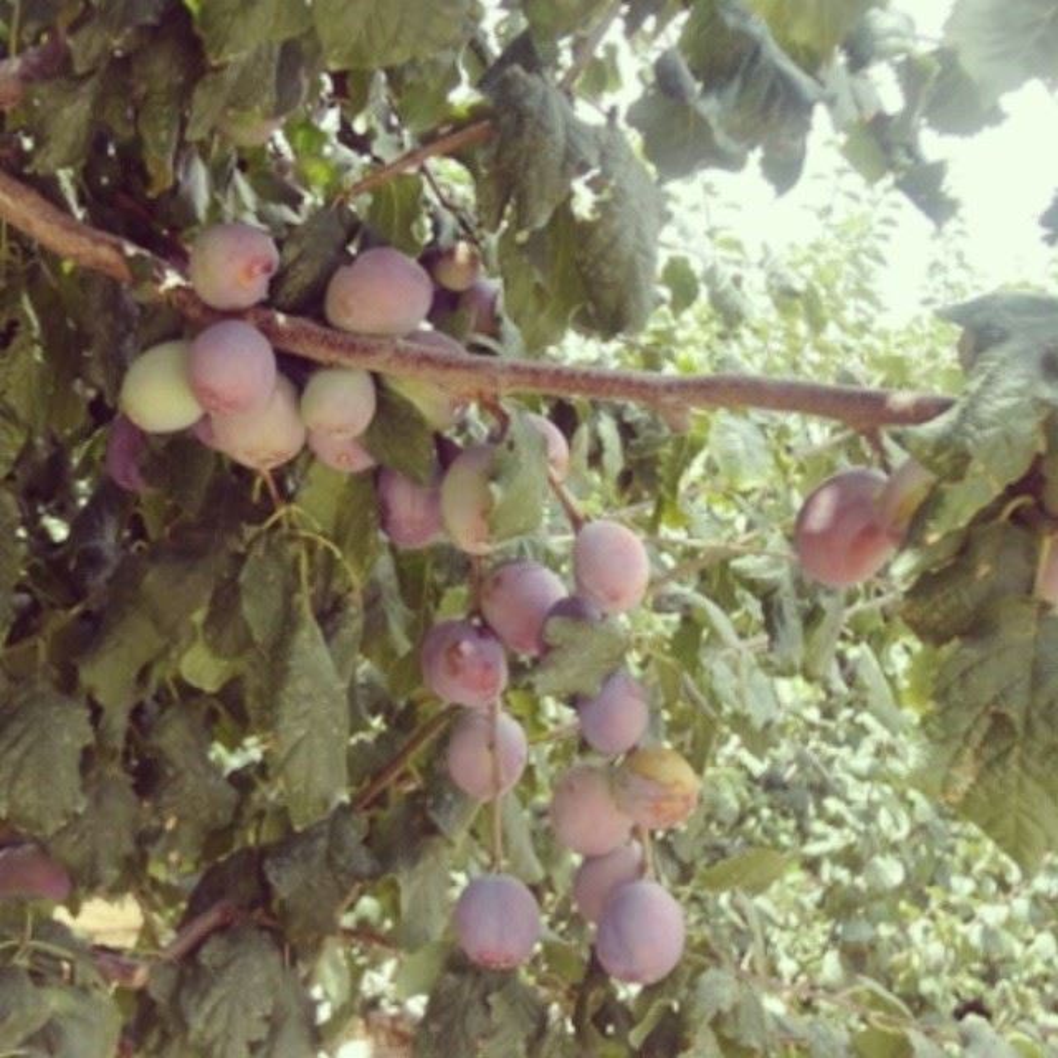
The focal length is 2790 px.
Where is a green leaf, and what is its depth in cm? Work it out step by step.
Position in the image: (308, 719)
Edge pixels: (301, 599), (313, 822)
Size in pixels = √((313 - 301)² + (822 - 599)²) = 223 px
Actual size ≈ 8.2 cm
Distance from the camera = focal length · actual size / size in pixels = 2790 · 8.2 / 223 = 102.6 cm
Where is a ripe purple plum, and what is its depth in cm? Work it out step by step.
Position in the image: (843, 529)
Edge pixels: (829, 586), (862, 468)
Size in pixels = √((862 - 829)² + (586 - 468)²) = 123 px
Actual size ≈ 3.9 cm
Distance from the camera = focal length · actual size / size in pixels = 2790 · 3.9 / 123 = 88.5 cm
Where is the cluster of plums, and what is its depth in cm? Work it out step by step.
Position in the image: (581, 787)
Edge pixels: (534, 562), (614, 976)
Size in pixels = √((614 - 534)² + (976 - 562)²) = 422 px
Actual size ≈ 16.3 cm
Distance from the camera = focal length · actual size / size in pixels = 2790 · 16.3 / 422 = 107.8 cm
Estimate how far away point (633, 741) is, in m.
1.08
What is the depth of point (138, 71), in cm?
100.7
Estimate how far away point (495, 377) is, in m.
0.94
